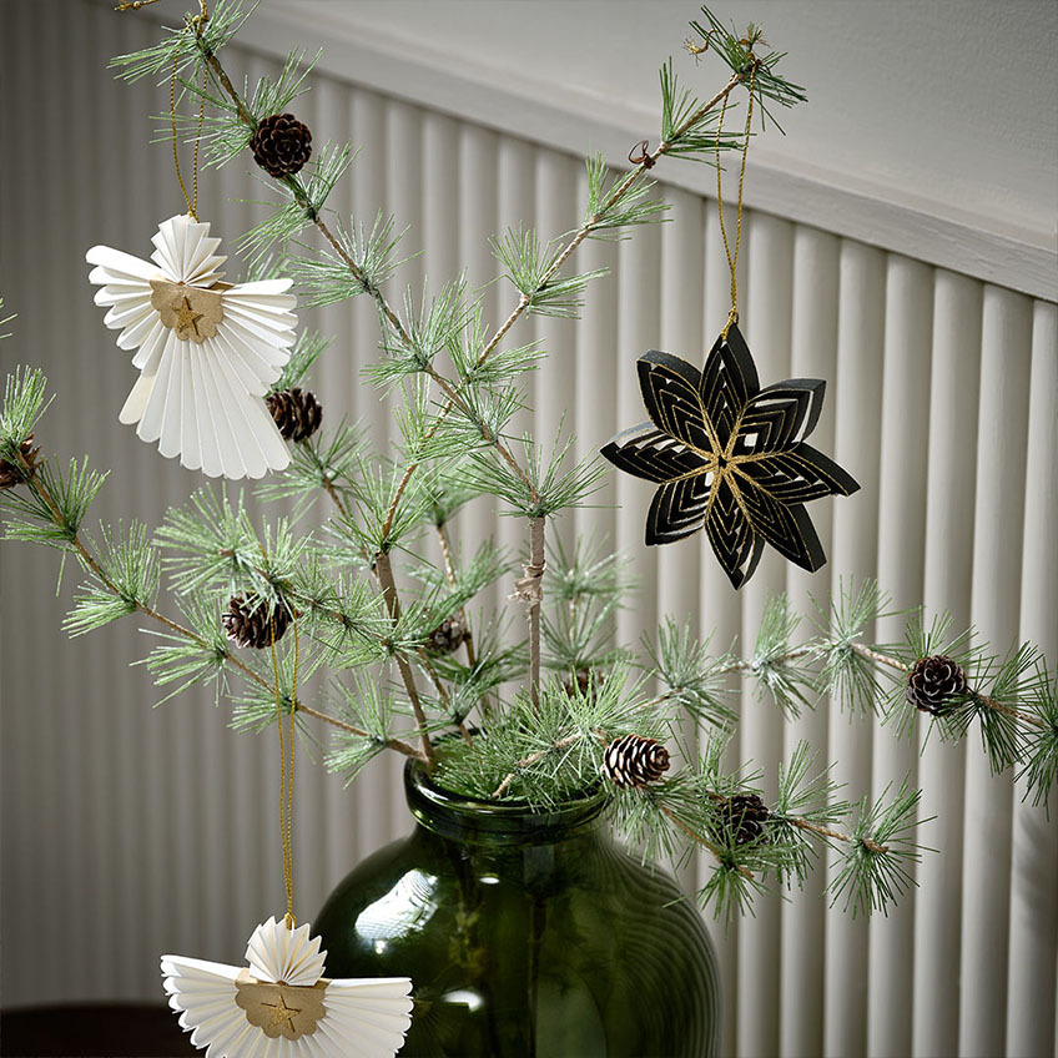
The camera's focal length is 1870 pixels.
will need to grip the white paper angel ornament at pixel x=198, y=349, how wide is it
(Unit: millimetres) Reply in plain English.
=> Edge to edge, the white paper angel ornament at pixel x=198, y=349 spans 77 mm.
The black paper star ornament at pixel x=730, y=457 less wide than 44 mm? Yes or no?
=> No
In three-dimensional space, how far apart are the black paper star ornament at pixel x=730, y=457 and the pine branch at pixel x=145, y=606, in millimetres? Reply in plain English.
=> Going straight from the black paper star ornament at pixel x=730, y=457 to the pine branch at pixel x=145, y=606 covers 196 mm.
